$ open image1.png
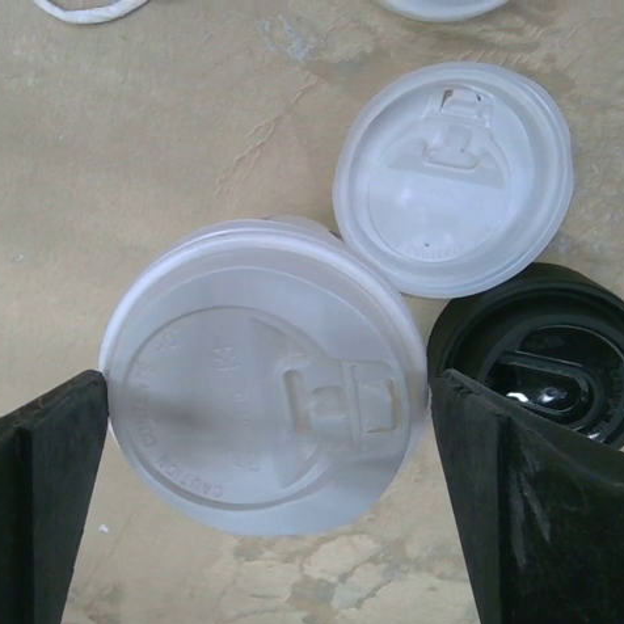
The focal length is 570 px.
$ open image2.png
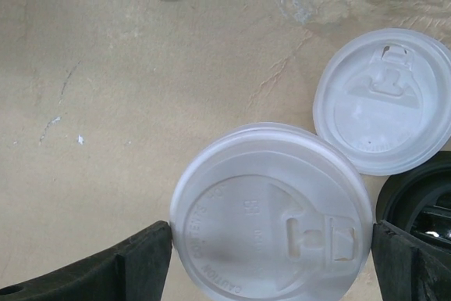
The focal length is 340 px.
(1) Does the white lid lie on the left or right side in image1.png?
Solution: right
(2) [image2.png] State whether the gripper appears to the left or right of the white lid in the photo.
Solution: left
